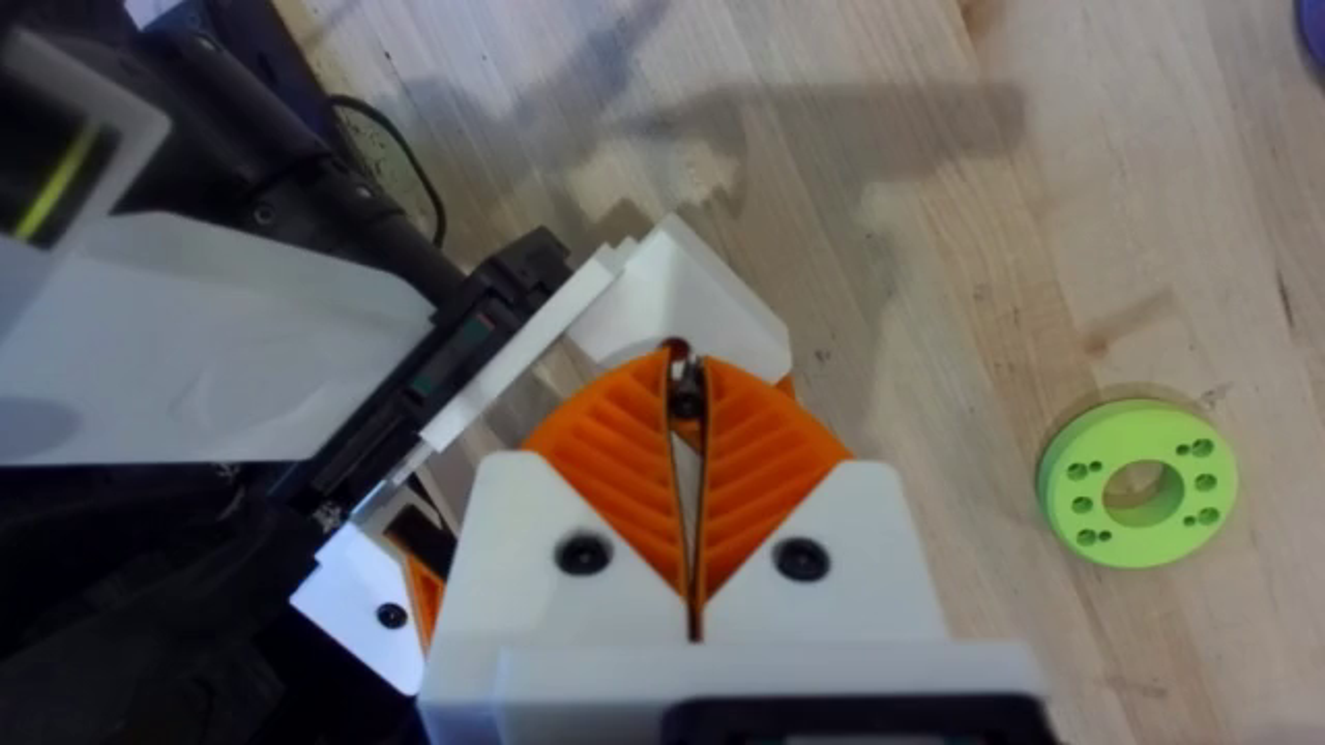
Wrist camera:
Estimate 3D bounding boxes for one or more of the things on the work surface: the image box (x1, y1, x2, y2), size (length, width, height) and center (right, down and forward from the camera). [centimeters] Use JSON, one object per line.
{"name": "green plastic ring", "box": [1037, 399, 1238, 569], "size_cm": [9.3, 8.7, 2.1], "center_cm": [23.8, 5.4, 38.5]}

